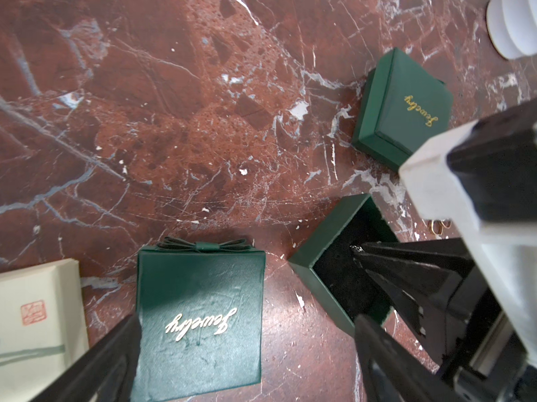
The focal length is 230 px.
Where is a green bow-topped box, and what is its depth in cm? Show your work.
Location: (406, 104)
Opposite edges: (366, 152), (429, 74)
Size in pixels = √((429 - 366)² + (152 - 74)²) = 100 px
True size ≈ 9.1 cm
Distance from the camera = focal length · true size / size in pixels = 230 · 9.1 / 100 = 20.9 cm
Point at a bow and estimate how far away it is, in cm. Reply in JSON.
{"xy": [174, 245], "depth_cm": 14.6}
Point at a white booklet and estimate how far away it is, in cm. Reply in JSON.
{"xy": [8, 335], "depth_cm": 10.0}
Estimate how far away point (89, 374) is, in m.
0.06
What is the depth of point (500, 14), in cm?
31.0
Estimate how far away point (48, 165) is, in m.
0.14
